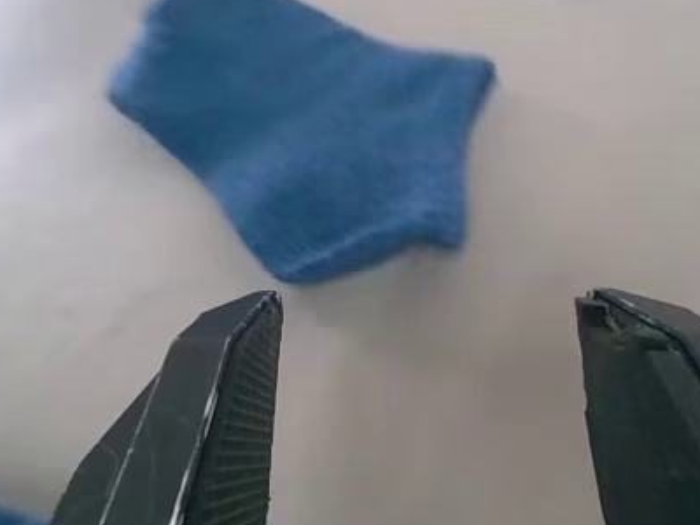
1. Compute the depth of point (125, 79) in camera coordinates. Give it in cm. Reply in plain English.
Point (125, 79) appears at a camera distance of 23.8 cm.
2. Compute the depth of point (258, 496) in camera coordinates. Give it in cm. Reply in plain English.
Point (258, 496) appears at a camera distance of 8.0 cm.
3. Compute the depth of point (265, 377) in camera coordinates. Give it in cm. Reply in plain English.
Point (265, 377) appears at a camera distance of 8.8 cm.
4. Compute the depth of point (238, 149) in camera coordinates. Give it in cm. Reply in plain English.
Point (238, 149) appears at a camera distance of 21.8 cm.
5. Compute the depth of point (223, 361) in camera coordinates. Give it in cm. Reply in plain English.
Point (223, 361) appears at a camera distance of 7.5 cm.
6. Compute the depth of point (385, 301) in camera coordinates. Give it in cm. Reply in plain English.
Point (385, 301) appears at a camera distance of 16.9 cm.
